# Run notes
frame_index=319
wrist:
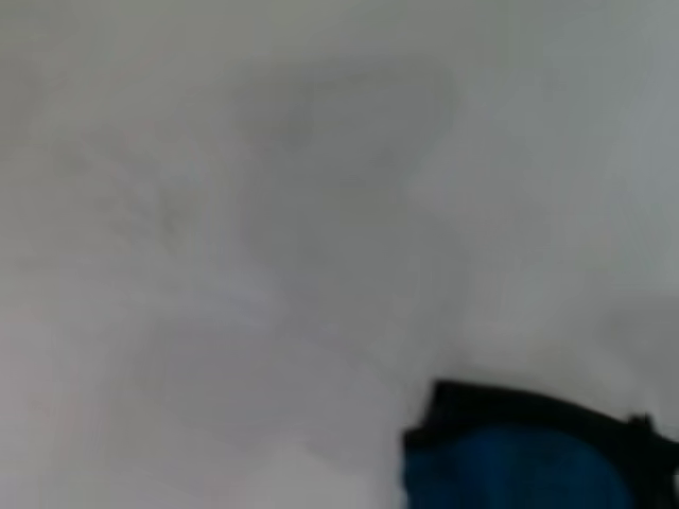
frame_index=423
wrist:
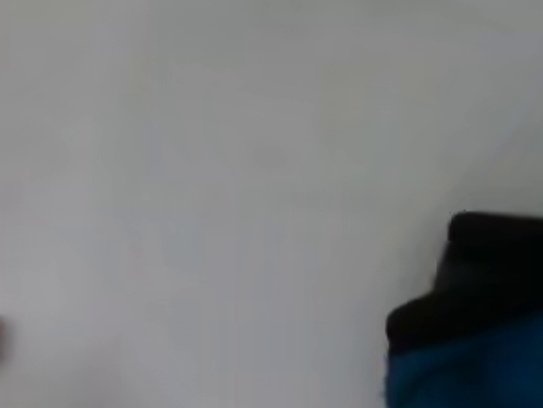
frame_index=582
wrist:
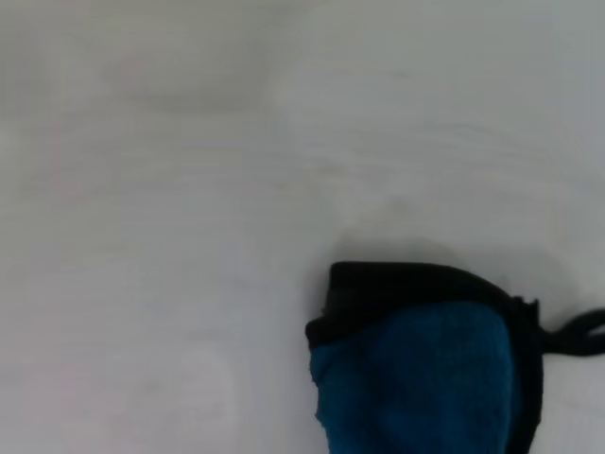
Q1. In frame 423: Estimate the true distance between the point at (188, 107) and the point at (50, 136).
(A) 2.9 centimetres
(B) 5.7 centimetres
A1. A

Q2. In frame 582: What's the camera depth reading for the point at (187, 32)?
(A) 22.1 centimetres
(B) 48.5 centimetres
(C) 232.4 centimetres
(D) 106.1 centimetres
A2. A

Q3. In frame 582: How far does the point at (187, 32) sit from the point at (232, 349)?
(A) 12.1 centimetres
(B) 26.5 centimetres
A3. A

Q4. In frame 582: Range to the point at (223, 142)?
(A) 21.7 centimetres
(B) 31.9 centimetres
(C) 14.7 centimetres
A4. A

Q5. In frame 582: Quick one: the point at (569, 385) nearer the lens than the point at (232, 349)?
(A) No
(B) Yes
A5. A

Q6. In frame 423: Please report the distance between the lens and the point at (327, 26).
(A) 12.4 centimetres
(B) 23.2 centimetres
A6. B

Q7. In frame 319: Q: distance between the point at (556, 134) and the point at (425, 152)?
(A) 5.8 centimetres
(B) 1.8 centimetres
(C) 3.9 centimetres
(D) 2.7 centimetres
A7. A

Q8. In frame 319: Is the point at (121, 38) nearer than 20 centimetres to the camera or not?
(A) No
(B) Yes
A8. A

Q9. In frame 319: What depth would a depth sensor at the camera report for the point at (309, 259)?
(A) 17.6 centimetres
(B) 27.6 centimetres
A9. B

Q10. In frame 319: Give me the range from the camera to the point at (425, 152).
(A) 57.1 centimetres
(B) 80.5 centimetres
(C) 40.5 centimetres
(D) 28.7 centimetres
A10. D

